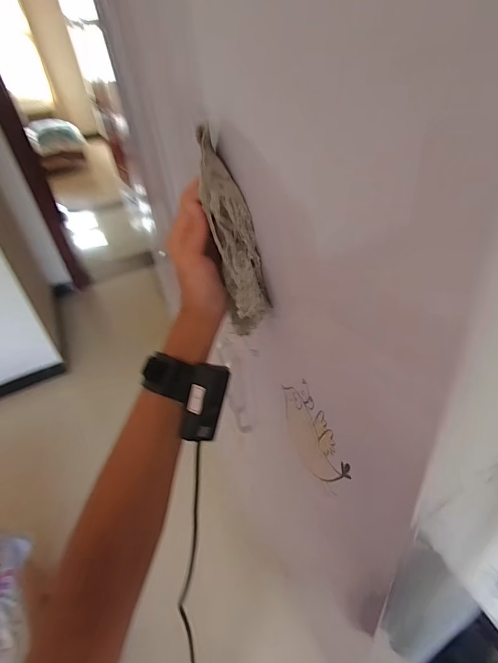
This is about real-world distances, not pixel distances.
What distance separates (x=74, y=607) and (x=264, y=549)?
1196mm

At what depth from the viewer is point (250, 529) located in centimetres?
140.9

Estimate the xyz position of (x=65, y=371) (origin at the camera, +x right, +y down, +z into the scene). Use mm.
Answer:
(-1137, 223, 2511)

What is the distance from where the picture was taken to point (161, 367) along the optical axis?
0.38 metres

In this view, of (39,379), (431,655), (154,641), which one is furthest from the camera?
(39,379)

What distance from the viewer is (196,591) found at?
1358mm

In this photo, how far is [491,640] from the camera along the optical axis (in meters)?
1.24

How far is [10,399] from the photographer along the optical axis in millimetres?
2388

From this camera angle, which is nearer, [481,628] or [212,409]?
[212,409]

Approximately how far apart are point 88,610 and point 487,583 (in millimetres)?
1319

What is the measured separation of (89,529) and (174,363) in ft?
0.49

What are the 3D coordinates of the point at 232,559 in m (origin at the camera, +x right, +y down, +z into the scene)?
(-0.048, 0.751, 1.397)

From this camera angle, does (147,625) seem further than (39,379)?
No

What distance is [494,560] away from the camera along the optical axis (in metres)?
1.15

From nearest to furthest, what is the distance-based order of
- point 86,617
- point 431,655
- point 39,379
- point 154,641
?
point 86,617 → point 154,641 → point 431,655 → point 39,379

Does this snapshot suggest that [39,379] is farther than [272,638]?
Yes

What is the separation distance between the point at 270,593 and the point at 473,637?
2.122ft

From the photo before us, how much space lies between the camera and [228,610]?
1.38 metres

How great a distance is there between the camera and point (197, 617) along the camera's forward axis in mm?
1357

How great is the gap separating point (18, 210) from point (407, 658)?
282.7 cm

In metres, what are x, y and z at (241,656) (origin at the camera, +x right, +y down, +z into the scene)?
(-0.013, 1.014, 1.352)

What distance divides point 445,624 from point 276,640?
52.9cm

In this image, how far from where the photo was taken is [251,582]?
4.541ft
